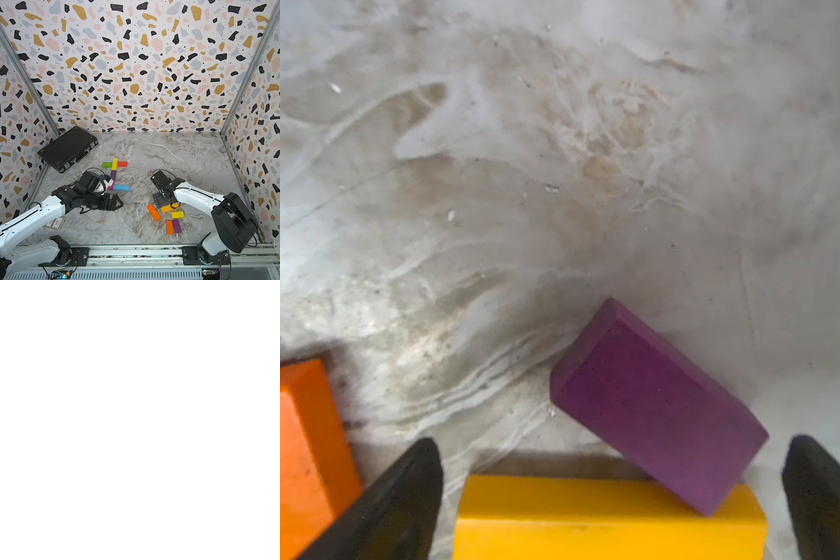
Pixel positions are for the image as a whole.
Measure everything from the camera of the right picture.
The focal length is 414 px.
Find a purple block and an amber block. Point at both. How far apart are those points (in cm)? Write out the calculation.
Purple block: at (656, 406), depth: about 11.2 cm
Amber block: at (610, 535), depth: about 11.7 cm
Gap in the image plane: about 3.8 cm
Depth gap = 11.7 - 11.2 = 0.5 cm
Distance = sqrt(gap in the image plane^2 + depth gap^2) = sqrt(3.8^2 + 0.5^2) = 3.8 cm
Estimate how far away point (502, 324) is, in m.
0.119
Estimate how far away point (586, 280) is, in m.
0.120
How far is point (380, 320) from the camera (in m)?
0.114
